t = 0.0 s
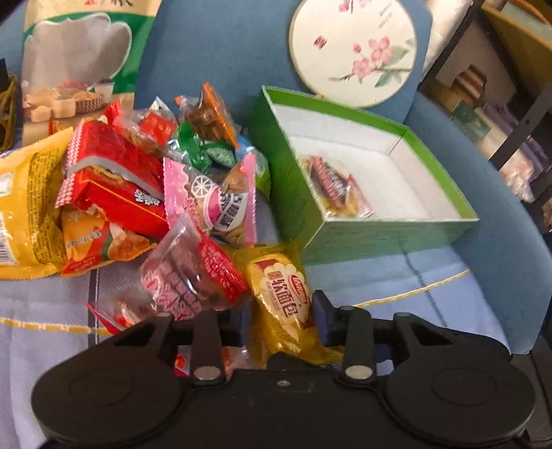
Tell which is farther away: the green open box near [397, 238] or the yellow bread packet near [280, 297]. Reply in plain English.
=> For the green open box near [397, 238] versus the yellow bread packet near [280, 297], the deeper object is the green open box.
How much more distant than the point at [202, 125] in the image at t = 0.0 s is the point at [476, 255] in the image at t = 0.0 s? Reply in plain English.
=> The distance from the camera to the point at [476, 255] in the image at t = 0.0 s exceeds that to the point at [202, 125] in the image at t = 0.0 s by 9.5cm.
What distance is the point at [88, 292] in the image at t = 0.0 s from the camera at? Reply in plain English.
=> The distance from the camera to the point at [88, 292] in the image at t = 0.0 s is 13.3cm.
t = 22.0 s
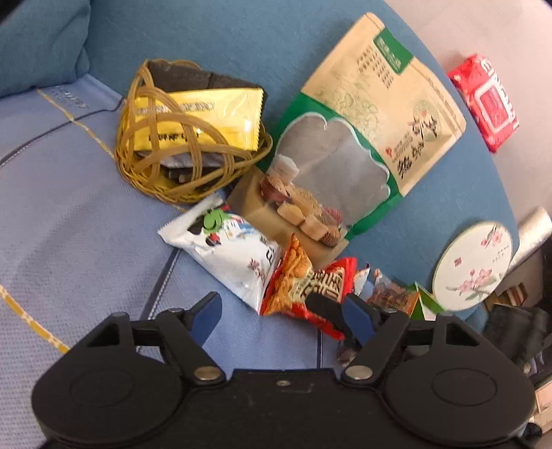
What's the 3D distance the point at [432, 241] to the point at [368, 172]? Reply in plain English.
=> In the real scene, the point at [432, 241] and the point at [368, 172] are separated by 21.0cm, point to point.
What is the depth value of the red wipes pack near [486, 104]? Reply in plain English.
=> From the lens, the red wipes pack near [486, 104] is about 27.8cm away.
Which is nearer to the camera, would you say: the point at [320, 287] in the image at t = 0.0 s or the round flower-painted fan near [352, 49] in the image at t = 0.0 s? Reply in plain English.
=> The point at [320, 287] in the image at t = 0.0 s and the round flower-painted fan near [352, 49] in the image at t = 0.0 s differ in depth, and the closer of them is the point at [320, 287] in the image at t = 0.0 s.
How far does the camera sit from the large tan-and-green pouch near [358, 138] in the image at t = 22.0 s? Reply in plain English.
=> Looking through the camera, the large tan-and-green pouch near [358, 138] in the image at t = 22.0 s is about 22.2cm away.
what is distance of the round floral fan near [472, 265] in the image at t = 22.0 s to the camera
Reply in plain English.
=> The distance between the lens and the round floral fan near [472, 265] in the image at t = 22.0 s is 37.5cm.
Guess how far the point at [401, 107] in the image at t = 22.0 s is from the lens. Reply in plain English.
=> The photo places the point at [401, 107] in the image at t = 22.0 s at a depth of 22.4cm.
